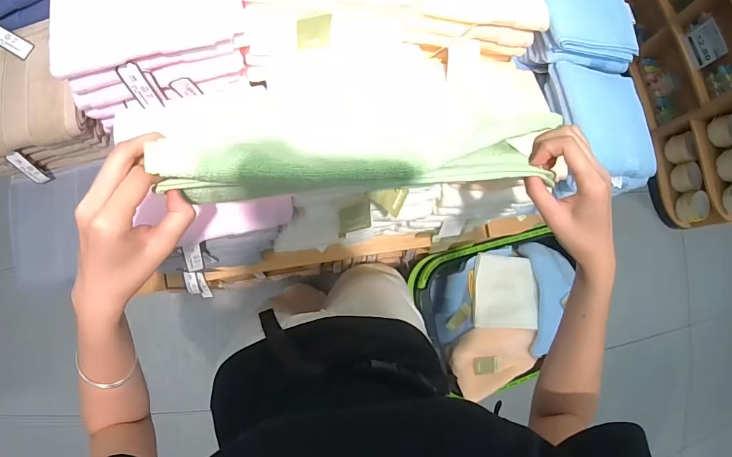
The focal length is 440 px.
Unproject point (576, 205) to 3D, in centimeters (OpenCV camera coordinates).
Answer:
(17.8, -2.4, 34.0)

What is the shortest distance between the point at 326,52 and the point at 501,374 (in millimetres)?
872

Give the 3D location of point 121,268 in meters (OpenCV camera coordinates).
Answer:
(-0.157, 0.023, 0.255)

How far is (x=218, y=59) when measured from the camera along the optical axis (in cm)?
44.0

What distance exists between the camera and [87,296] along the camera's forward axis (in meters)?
0.263

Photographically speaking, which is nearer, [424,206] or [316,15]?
[316,15]

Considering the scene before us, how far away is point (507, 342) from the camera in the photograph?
102.2cm

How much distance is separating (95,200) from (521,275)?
99.3 centimetres

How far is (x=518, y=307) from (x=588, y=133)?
0.571m

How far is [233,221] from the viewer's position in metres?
0.486

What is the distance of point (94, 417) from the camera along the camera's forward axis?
331mm

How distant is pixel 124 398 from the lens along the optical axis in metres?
0.348

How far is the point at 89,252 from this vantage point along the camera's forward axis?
0.244 meters

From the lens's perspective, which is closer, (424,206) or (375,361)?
(375,361)

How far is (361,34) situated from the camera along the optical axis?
471mm

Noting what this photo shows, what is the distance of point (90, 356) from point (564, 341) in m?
0.439

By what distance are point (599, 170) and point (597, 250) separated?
68 mm

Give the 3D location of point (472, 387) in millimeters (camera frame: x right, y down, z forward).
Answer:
(272, 368, 1003)

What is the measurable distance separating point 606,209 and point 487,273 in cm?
73.5

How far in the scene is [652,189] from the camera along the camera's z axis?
5.477 ft
